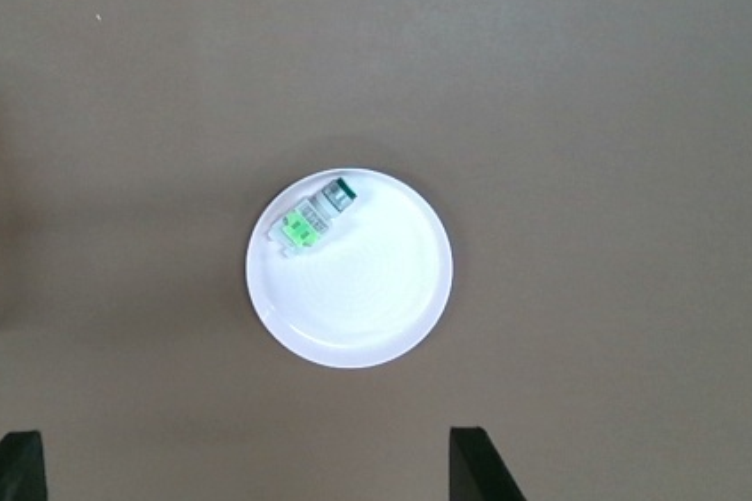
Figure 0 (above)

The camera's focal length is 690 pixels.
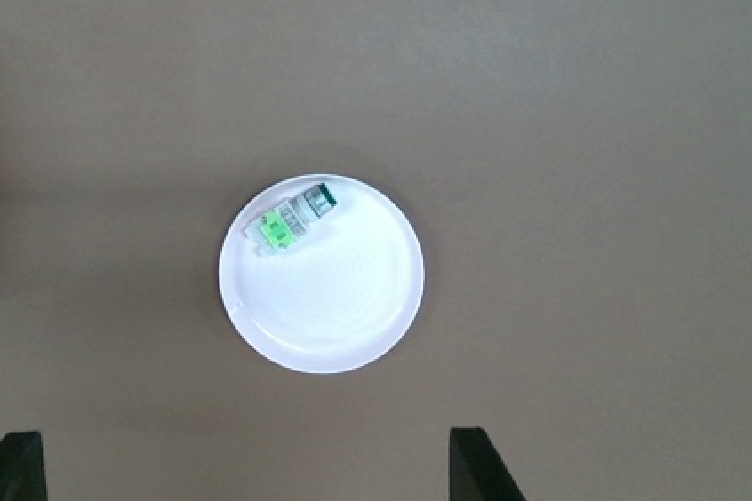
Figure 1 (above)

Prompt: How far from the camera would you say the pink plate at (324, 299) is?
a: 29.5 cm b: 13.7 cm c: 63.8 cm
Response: c

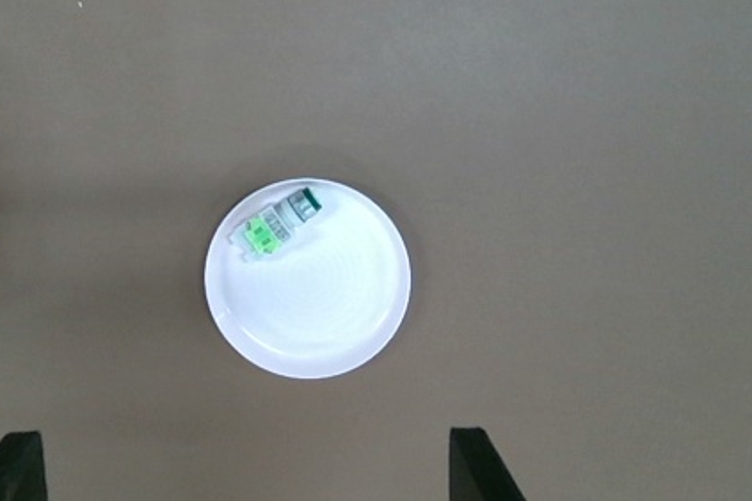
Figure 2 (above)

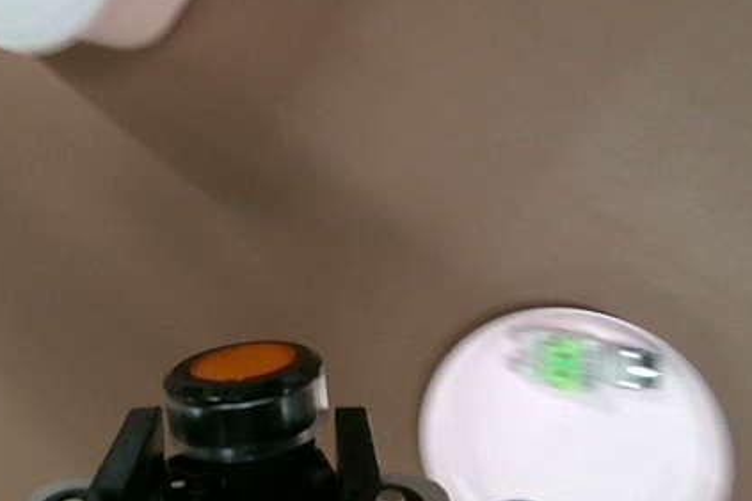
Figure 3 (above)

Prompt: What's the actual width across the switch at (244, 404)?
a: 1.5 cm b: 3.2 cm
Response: b

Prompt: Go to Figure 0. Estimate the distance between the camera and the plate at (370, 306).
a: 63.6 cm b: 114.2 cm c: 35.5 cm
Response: a

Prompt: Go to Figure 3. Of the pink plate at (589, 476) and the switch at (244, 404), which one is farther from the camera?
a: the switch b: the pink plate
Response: b

